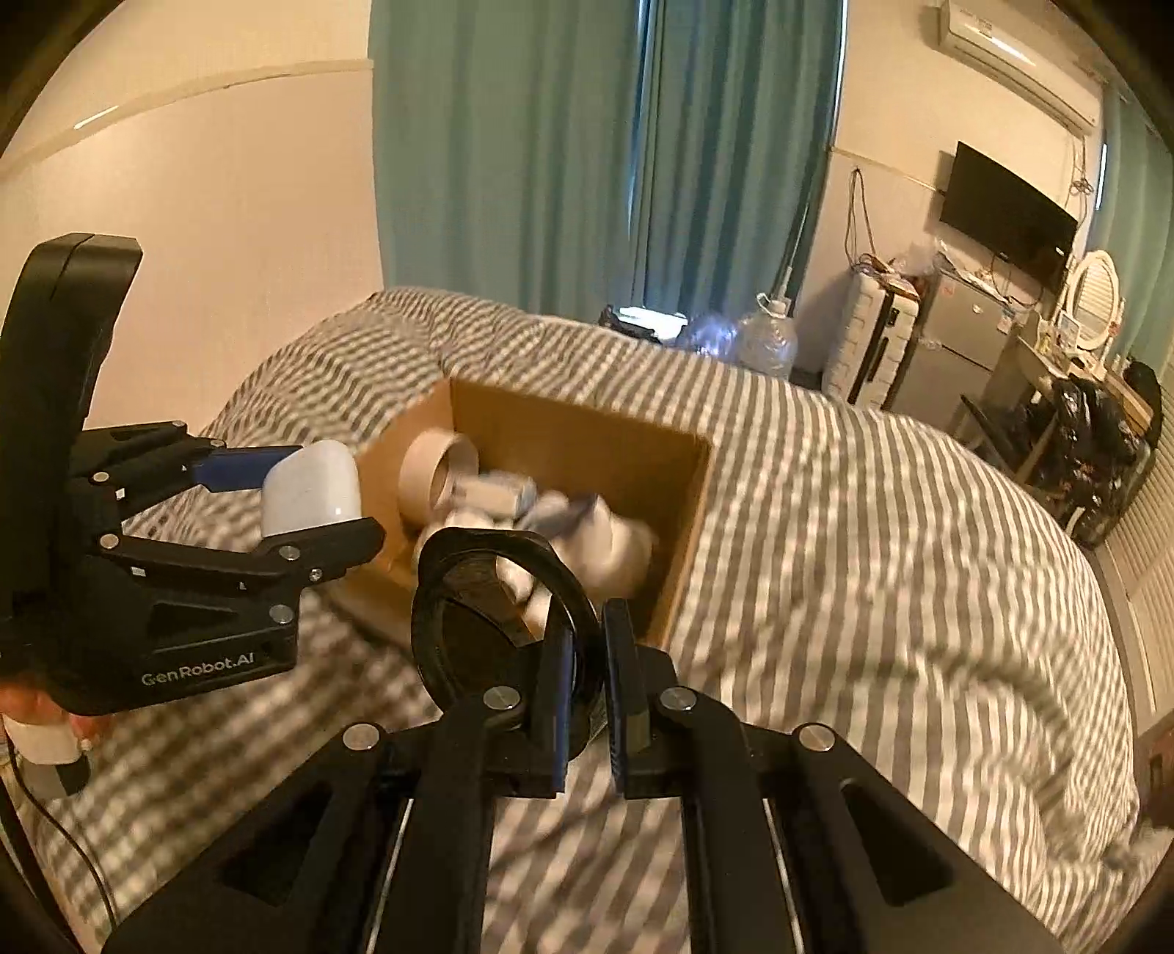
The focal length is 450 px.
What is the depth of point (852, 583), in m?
0.287
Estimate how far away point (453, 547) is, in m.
0.122
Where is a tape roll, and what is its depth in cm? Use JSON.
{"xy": [442, 455], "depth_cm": 32.4}
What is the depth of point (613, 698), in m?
0.082
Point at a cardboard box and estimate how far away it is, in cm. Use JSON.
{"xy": [650, 472], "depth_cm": 35.5}
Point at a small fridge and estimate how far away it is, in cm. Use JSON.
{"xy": [960, 336], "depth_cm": 128.3}
